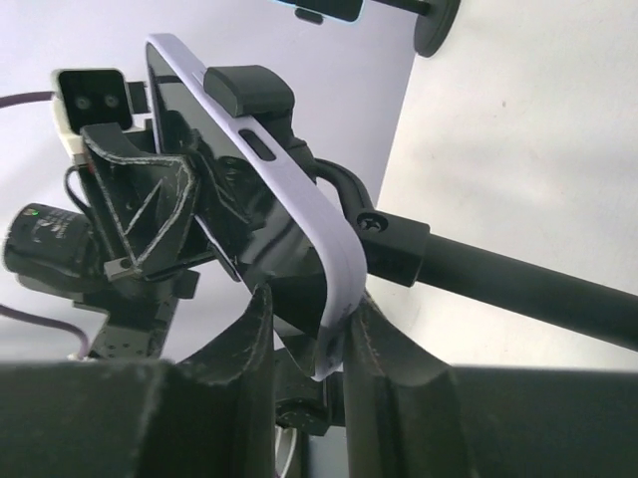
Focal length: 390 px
Seen from the wrist camera, the phone seen at (x=282, y=236) is offset from the fingertips by 10 mm to the left.
In this image, the depth of the phone seen at (x=282, y=236) is roughly 115 mm.
